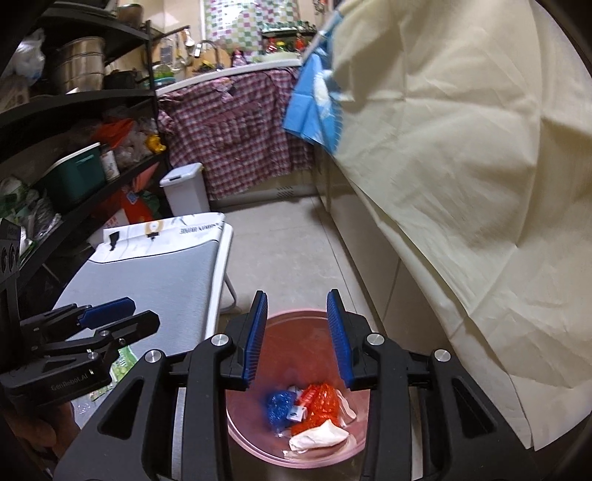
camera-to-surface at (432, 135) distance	17.3 centimeters
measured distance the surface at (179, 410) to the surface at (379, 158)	41.6 centimeters
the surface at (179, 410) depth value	18.0 centimeters
